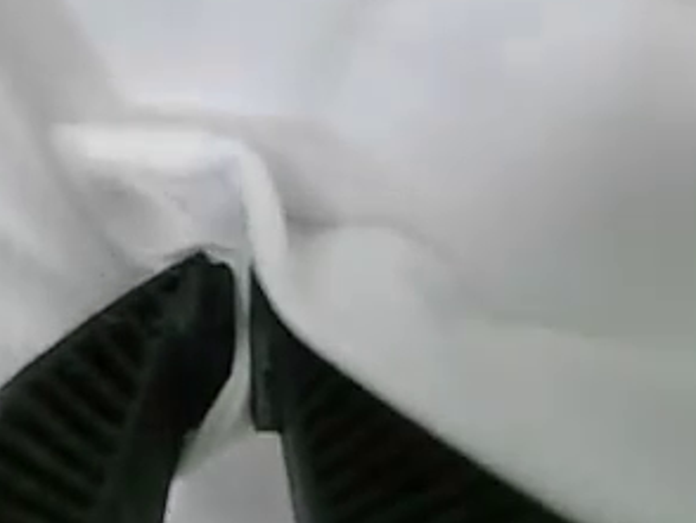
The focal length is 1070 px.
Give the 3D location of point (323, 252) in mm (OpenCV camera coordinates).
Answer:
(-3, -1, 133)

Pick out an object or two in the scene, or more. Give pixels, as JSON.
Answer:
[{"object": "white shirt", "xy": [467, 98]}]

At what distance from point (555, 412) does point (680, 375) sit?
1.8cm

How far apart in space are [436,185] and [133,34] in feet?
0.135

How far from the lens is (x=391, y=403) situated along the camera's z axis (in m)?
0.114

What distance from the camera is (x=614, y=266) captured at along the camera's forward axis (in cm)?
13.8

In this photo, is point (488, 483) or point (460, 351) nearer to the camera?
point (488, 483)

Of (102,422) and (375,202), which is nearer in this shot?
(102,422)

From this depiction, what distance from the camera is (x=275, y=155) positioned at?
0.130m

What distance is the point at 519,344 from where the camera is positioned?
0.139m

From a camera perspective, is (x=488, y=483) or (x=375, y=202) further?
(x=375, y=202)

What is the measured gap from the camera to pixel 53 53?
124 mm

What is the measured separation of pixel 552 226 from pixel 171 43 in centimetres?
5.2

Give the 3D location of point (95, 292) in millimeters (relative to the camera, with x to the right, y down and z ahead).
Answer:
(-32, 4, 136)

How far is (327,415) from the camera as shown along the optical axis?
11.3cm

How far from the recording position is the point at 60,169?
129mm

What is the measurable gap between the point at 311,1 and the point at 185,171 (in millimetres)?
25

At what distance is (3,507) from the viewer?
9.8cm
